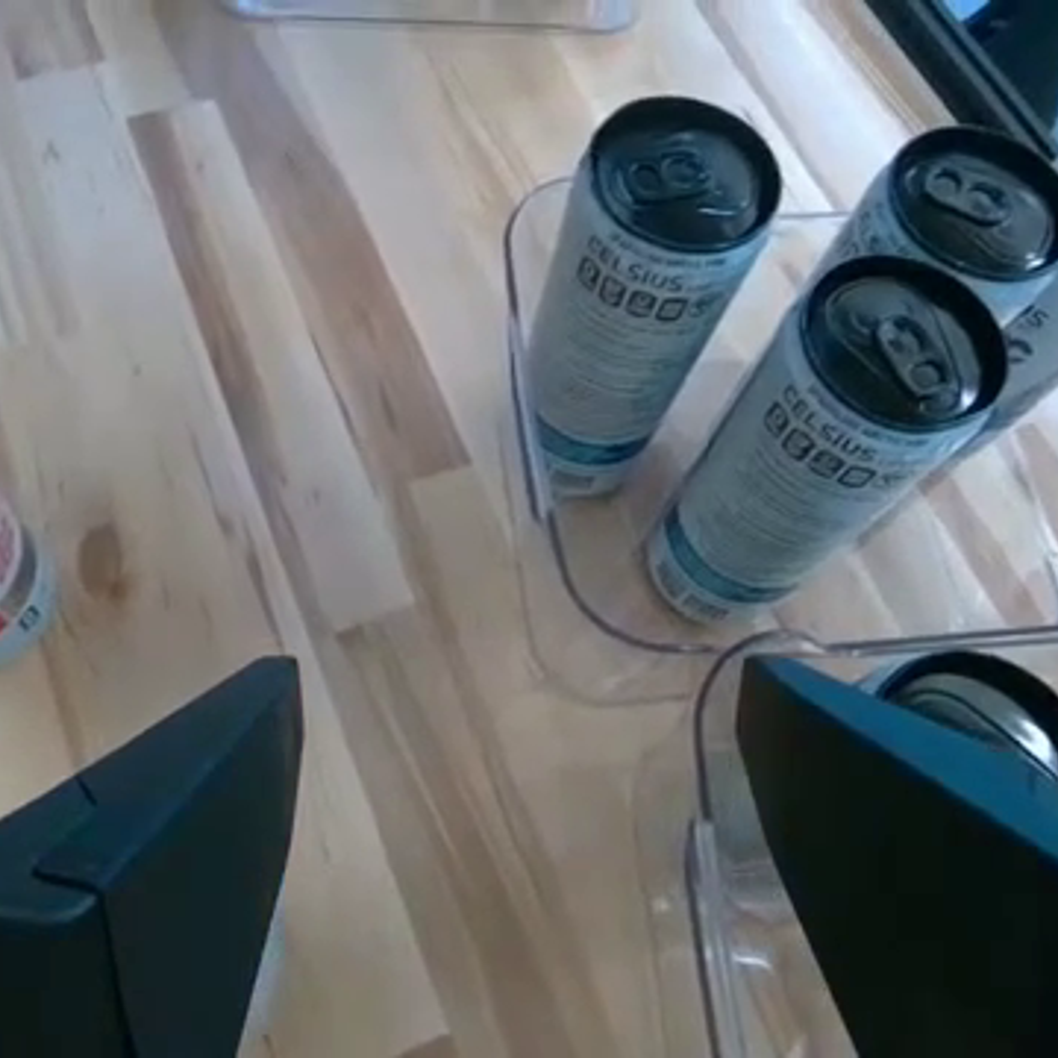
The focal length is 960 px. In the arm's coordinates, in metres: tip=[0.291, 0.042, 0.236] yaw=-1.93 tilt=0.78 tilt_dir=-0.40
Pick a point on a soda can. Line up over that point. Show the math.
Soda can: pixel (859, 407)
Spot straight below the gripper: (448, 868)
Error right in the picture ≈ 0.094 m
Error up in the picture ≈ 0.096 m
Picture right, in the arm's axes = (cos(yaw), sin(yaw)) = (cos(-1.93), sin(-1.93)) = (-0.352, -0.936)
Picture up, in the arm's axes = (-sin(yaw), cos(yaw)) = (0.936, -0.352)
Move = error right * picture right + error up * picture up = 0.094 * (-0.352, -0.936) + 0.096 * (0.936, -0.352) = (0.057, -0.122) m
Target = tip + move = (0.291, 0.042) + (0.057, -0.122) = (0.348, -0.080) m
Length of the move = sqrt(0.057^2 + (-0.122)^2) = 0.135 m
Lined up before the move (within 0.02 m)? 0.135 >= 0.02, so no
